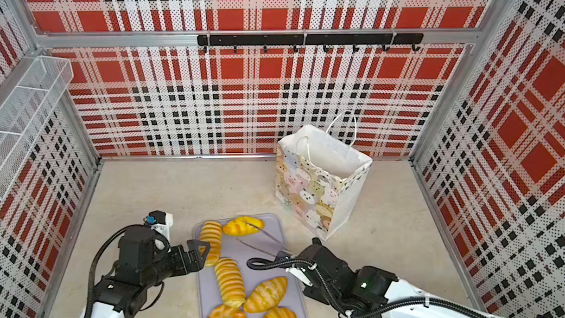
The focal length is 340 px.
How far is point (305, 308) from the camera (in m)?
0.876
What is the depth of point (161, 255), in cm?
71.2
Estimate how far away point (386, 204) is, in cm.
111.8
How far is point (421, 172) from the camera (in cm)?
124.8
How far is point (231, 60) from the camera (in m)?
0.985
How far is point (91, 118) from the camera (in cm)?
113.3
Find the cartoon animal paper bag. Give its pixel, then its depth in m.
(319, 172), 0.848 m
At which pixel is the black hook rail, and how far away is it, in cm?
(264, 41), 90.0 cm
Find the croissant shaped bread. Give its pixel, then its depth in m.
(268, 295), 0.864 m
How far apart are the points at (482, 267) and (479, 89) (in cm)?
49.5
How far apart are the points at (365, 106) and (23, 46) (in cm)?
101.0
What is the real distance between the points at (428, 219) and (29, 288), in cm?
117.9
